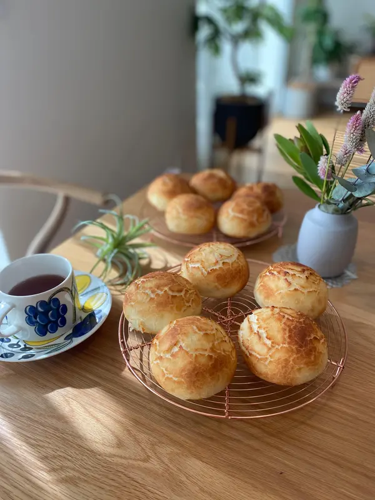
the woven placemat camera range: 41.4 inches
the spot at <170, 289> distance from lens: 35.0 inches
the gray ceramic vase located at <327, 242> z distance from camera: 39.9 inches
more remote of the plant pot stand and the spot at <28, 289>: The plant pot stand
the gray ceramic vase located at <327, 242> to the spot at <170, 289> straight line: 11.7 inches
distance camera to the spot at <159, 134>: 91.9 inches
d(the plant pot stand located at <240, 144>, the woven placemat located at <330, 281>): 58.0 inches
